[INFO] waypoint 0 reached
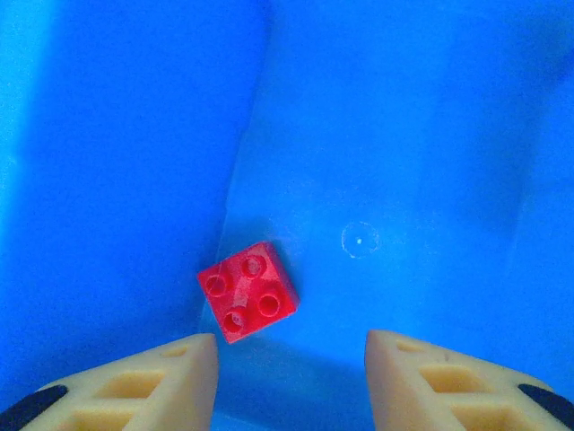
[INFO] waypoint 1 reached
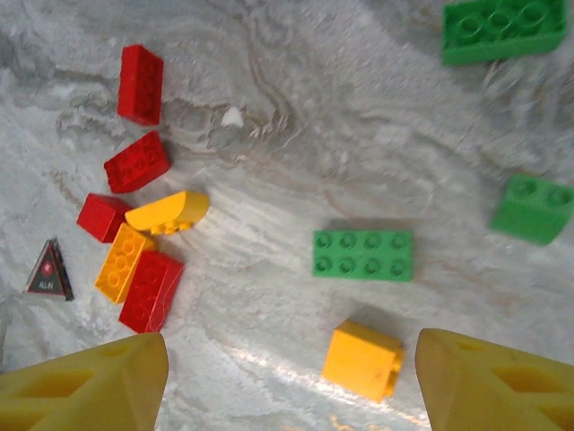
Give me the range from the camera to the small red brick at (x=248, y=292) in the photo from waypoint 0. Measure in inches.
The camera is separated from the small red brick at (x=248, y=292) in the photo from waypoint 0 by 5.6 inches.
